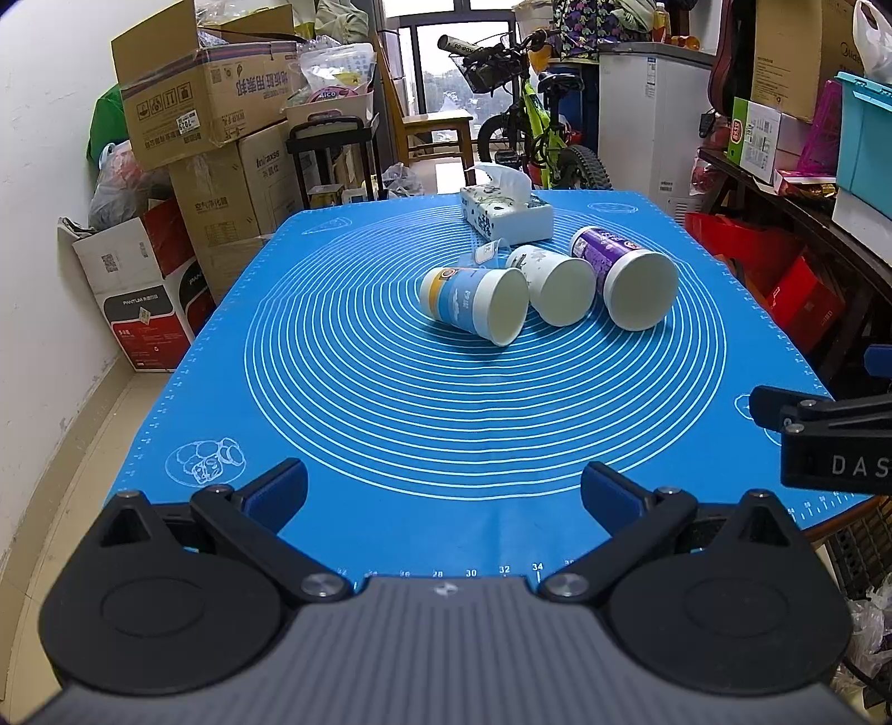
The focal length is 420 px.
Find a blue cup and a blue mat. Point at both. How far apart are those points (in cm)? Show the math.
Blue cup: pixel (474, 304), depth ≈ 34.3 cm
Blue mat: pixel (391, 424), depth ≈ 31.5 cm
Offset in the image plane ≈ 11.6 cm
Depth offset = 34.3 - 31.5 = 2.8 cm
Distance = √(offset in the image plane² + depth offset²) = √(11.6² + 2.8²) = 11.9 cm
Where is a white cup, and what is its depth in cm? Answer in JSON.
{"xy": [552, 285], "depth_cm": 35.9}
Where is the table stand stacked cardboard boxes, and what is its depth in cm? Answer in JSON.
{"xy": [212, 106], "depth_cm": 62.1}
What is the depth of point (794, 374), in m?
0.303
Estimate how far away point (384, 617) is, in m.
0.052
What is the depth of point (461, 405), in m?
0.324
